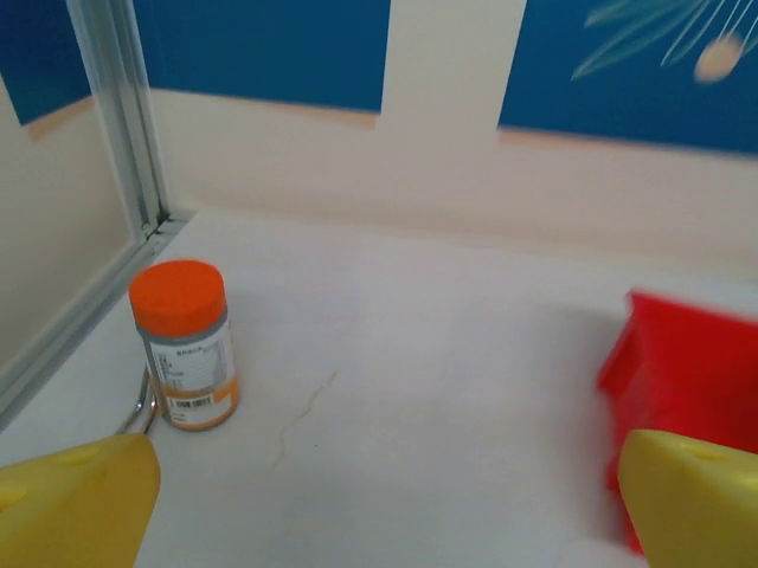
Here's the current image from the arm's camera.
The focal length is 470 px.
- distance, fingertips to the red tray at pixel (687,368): 37.1 centimetres.
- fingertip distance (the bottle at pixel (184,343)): 20.9 centimetres.
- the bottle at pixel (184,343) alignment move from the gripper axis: Left by 11.6 centimetres, then down by 7.6 centimetres.
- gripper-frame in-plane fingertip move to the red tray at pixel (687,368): Right by 24.4 centimetres, then down by 15.0 centimetres.
